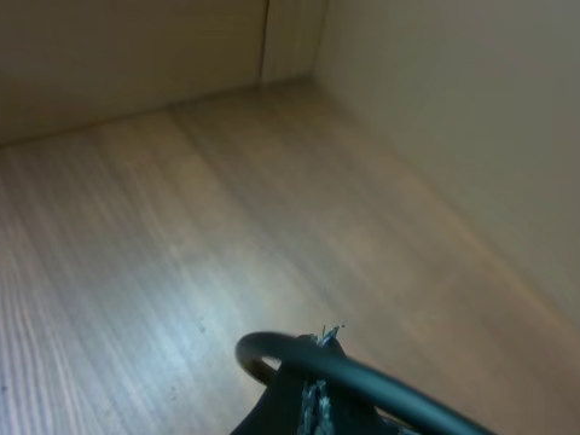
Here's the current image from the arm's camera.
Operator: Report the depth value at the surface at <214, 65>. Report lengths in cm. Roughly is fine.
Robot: The surface at <214, 65> sits about 61 cm away.
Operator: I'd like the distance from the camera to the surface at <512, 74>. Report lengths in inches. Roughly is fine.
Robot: That's 17 in.
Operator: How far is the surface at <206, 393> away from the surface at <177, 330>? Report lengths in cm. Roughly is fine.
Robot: I get 7 cm.
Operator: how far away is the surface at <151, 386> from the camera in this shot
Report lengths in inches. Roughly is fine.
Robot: Roughly 15 in from the viewpoint.
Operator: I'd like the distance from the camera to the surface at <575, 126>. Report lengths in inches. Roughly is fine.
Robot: Its depth is about 15 in.
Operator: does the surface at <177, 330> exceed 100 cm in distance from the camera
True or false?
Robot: false
